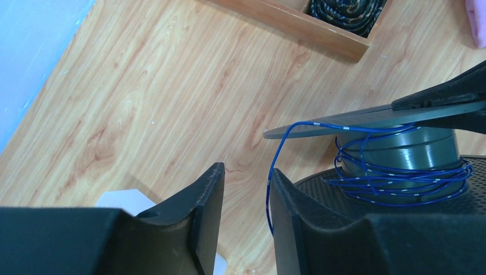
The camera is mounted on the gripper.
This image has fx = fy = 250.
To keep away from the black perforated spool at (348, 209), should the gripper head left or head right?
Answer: Left.
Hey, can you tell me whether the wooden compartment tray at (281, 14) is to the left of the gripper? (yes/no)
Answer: No.
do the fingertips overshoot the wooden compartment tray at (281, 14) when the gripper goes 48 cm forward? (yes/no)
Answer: Yes.
